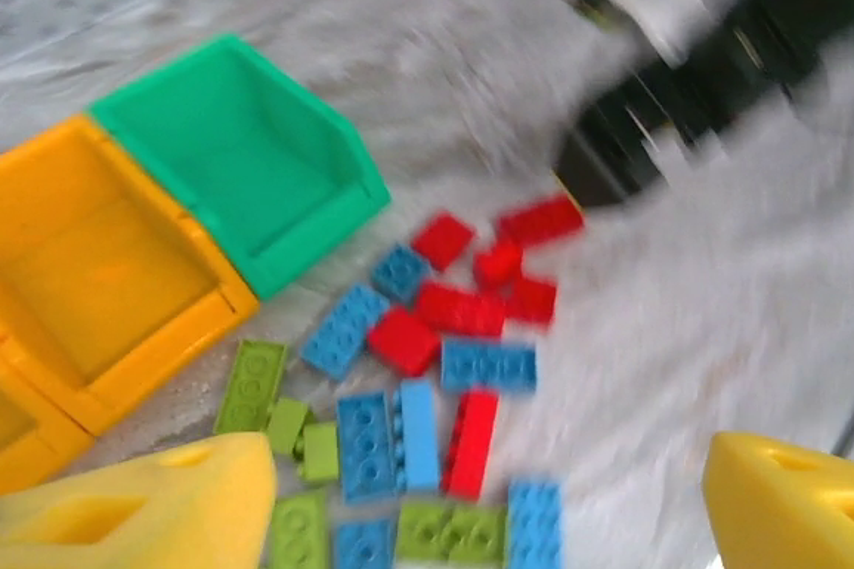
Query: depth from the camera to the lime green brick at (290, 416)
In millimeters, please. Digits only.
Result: 349
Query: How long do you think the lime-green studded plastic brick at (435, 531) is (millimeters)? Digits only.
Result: 62
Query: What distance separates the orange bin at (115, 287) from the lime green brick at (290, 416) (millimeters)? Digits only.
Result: 175
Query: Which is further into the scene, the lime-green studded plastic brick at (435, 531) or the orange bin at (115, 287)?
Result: orange bin
